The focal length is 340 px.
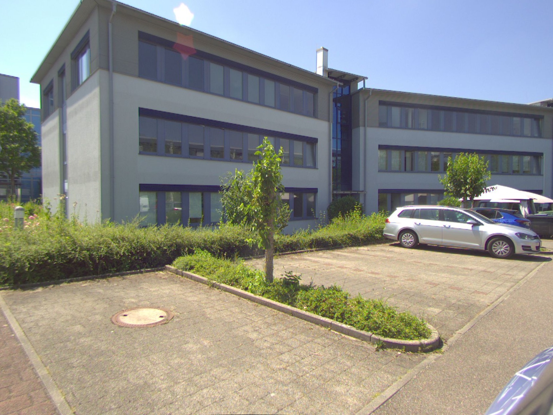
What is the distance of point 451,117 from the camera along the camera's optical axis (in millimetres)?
28683

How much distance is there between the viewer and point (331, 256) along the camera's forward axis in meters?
9.54

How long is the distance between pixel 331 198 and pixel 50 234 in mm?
19568

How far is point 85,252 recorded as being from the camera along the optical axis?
592 cm

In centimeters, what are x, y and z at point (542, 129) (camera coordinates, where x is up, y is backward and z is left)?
(668, -3223, -2355)

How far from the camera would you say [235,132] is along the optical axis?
18.5 meters

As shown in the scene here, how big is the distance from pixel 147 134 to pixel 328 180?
42.1 ft

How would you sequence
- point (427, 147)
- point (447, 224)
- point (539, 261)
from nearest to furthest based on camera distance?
point (539, 261), point (447, 224), point (427, 147)

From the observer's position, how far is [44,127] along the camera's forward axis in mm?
21600

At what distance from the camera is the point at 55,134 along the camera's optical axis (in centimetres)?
1932

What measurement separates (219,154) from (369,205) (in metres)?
13.0

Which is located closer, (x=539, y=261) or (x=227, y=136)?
(x=539, y=261)

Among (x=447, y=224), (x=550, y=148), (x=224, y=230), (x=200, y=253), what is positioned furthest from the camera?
(x=550, y=148)

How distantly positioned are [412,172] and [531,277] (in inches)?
808

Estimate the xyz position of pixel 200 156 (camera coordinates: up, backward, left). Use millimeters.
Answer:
(2428, -16813, 3765)

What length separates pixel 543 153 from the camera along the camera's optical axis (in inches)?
1268

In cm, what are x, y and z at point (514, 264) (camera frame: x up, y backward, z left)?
(-138, -915, -600)

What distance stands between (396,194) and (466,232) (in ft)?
56.7

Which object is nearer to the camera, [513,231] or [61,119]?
[513,231]

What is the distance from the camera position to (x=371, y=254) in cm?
1010

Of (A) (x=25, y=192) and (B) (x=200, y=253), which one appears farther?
(A) (x=25, y=192)

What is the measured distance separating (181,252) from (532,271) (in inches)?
315

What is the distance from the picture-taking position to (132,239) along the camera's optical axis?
6.85 metres
